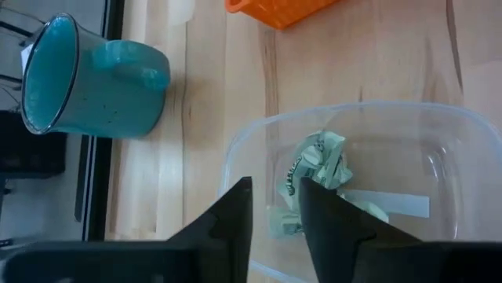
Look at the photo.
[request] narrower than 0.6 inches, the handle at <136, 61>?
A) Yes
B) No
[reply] B
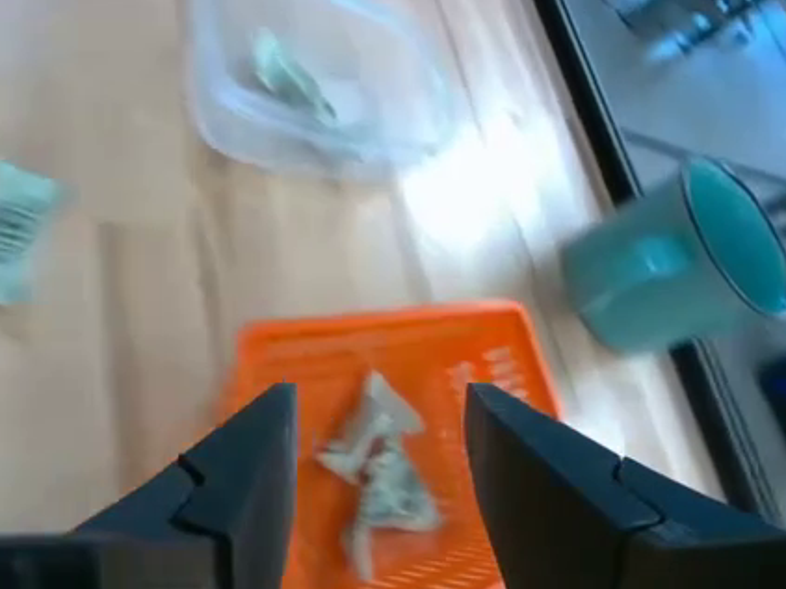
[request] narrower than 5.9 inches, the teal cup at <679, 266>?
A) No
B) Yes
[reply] B
